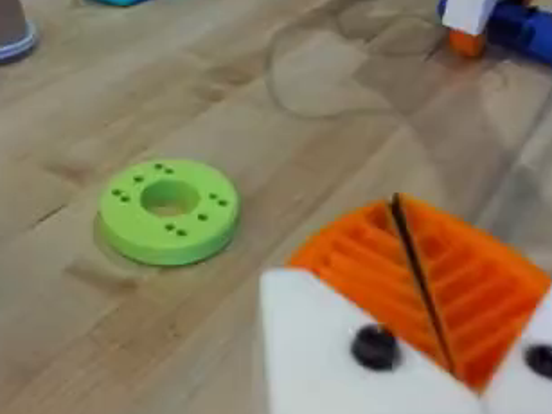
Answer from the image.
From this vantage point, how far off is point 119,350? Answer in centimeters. roughly 34.6 cm
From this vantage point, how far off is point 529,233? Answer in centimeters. roughly 44.6 cm
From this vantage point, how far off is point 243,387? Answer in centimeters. roughly 33.5 cm
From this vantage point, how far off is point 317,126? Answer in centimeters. roughly 52.6 cm
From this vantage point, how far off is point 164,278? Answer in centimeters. roughly 38.8 cm
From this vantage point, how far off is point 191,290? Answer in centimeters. roughly 38.2 cm
